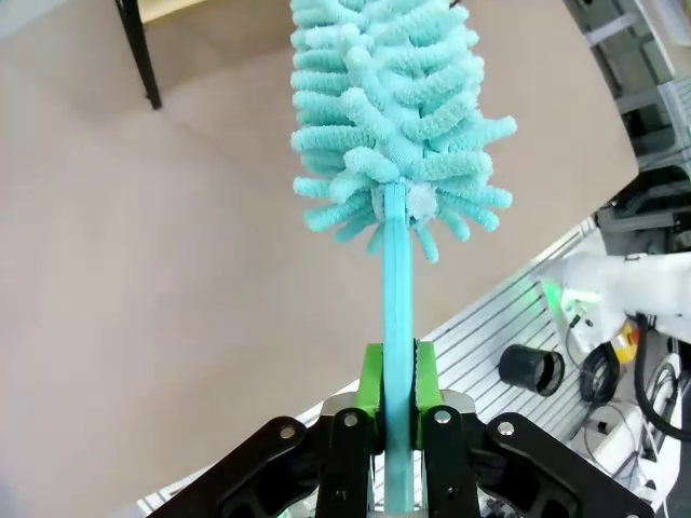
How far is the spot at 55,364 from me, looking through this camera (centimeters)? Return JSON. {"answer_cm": 33.2}
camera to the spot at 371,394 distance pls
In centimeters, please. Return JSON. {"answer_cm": 12.2}
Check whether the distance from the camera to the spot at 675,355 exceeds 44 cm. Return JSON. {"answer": true}
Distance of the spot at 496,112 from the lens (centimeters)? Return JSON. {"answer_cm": 51.9}
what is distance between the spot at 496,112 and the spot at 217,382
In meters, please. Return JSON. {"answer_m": 0.515}
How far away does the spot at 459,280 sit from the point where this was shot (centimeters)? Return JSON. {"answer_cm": 49.0}
